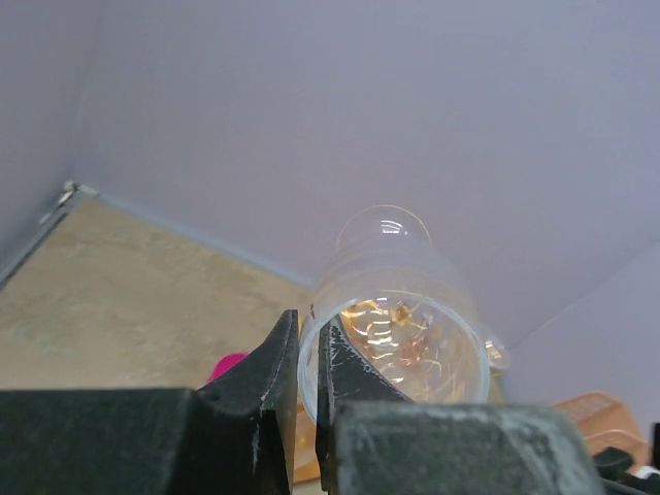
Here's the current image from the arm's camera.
For my depth test, please say which of the surface at (192, 303) and the surface at (46, 43) is the farther object.
surface at (192, 303)
Identify the one closer to the camera: the surface at (261, 342) or the surface at (575, 289).
surface at (261, 342)
closer to camera: the surface at (535, 213) or the surface at (184, 352)?
surface at (184, 352)
Quick check: how far is the surface at (184, 352) from the surface at (535, 213)? [inches]
30.0
In this picture, how far from the camera is the surface at (603, 112)? [inches]
28.7
